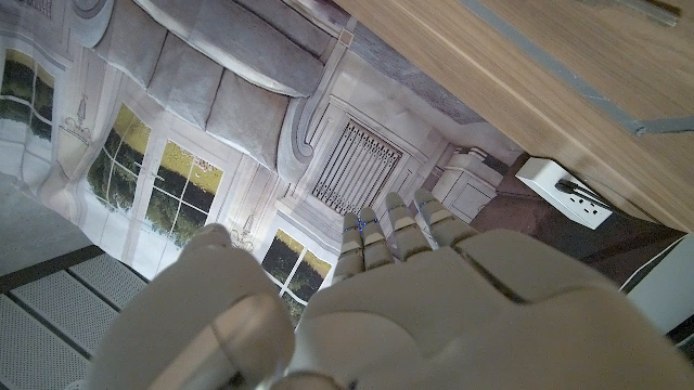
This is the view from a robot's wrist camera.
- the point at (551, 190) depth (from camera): 44.1 centimeters
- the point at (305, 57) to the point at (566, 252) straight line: 69.7 centimeters
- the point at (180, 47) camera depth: 56.1 centimeters
